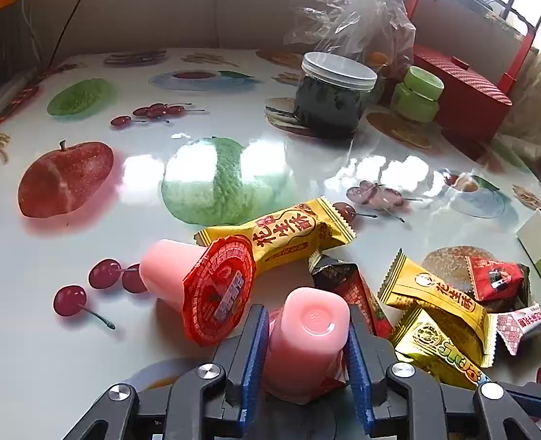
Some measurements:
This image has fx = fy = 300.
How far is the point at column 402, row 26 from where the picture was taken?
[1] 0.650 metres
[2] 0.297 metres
2
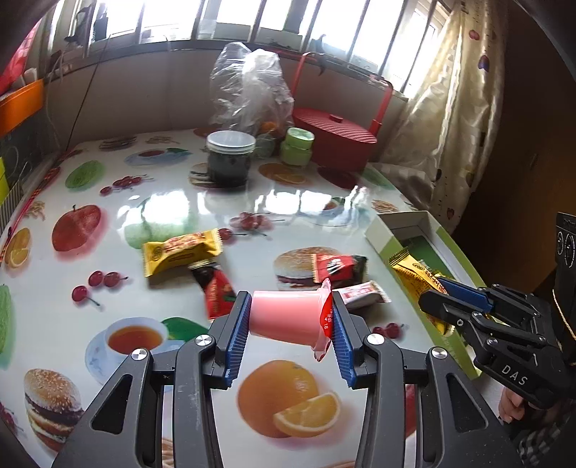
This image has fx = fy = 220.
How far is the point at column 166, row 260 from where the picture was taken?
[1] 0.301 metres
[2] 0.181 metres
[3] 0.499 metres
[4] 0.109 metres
2
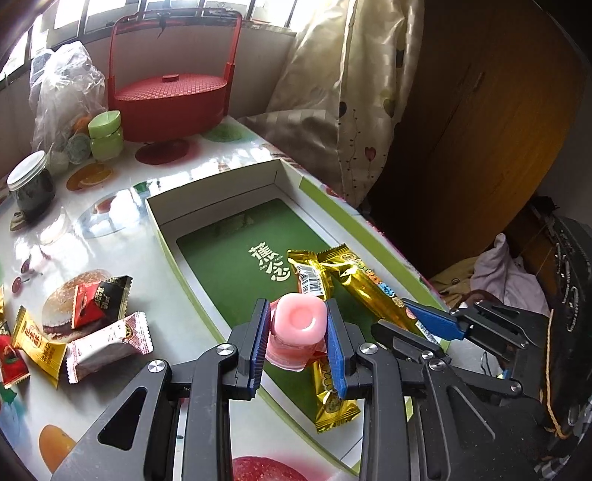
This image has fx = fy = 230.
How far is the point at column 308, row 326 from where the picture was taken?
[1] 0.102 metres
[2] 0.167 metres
1
